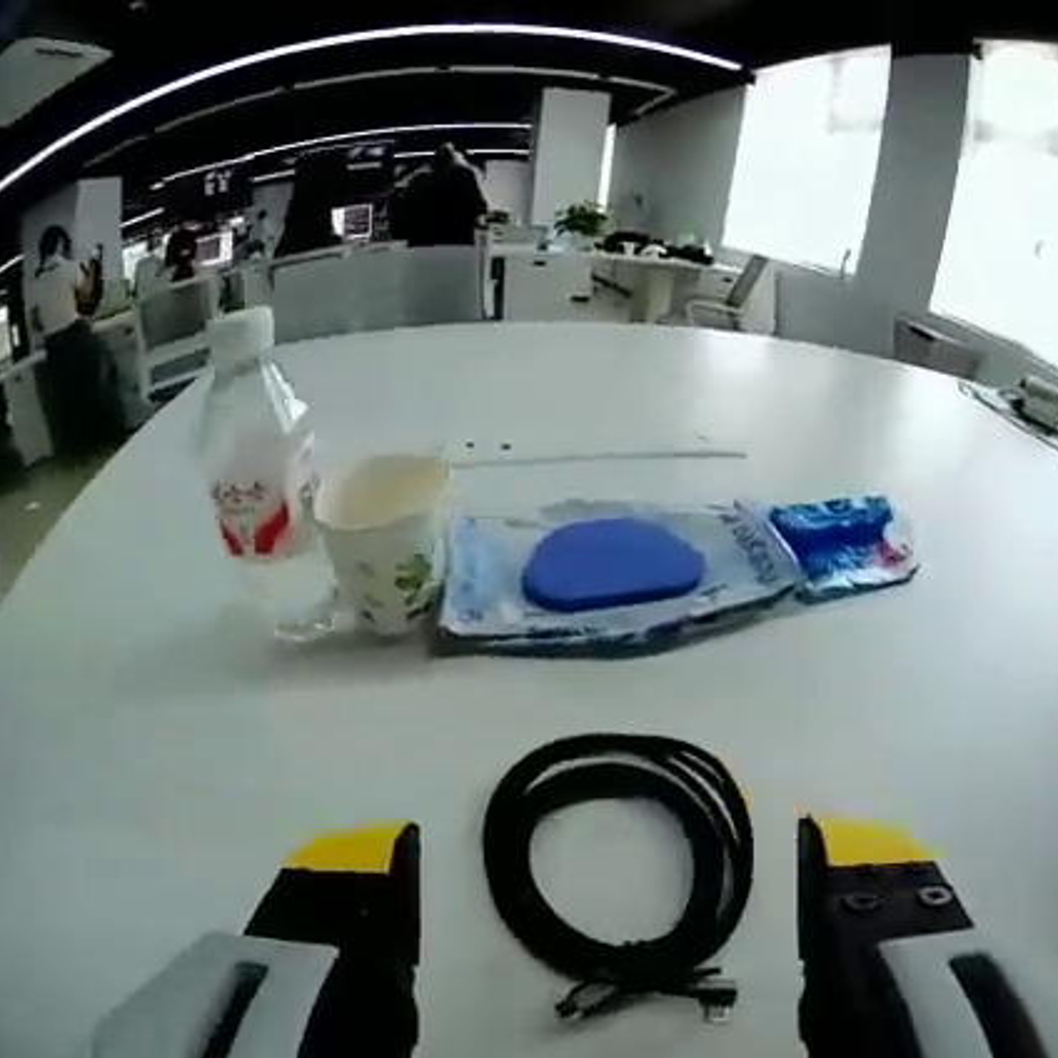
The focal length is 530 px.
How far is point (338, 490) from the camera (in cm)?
23.5
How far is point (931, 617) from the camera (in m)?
0.330
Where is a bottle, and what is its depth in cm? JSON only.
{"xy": [253, 435], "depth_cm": 18.0}
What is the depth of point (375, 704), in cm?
23.3
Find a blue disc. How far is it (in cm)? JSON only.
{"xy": [597, 562], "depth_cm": 31.2}
